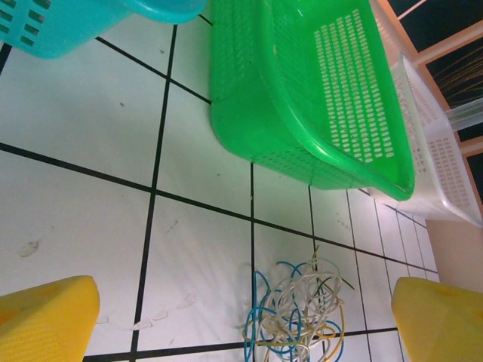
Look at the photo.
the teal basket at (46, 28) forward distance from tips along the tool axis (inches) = 4
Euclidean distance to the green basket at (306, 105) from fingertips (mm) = 349
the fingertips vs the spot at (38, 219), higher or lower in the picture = lower
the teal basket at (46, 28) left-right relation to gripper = left
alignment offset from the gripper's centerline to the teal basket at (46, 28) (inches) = left: 4, up: 3
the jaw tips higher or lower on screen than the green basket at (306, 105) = lower
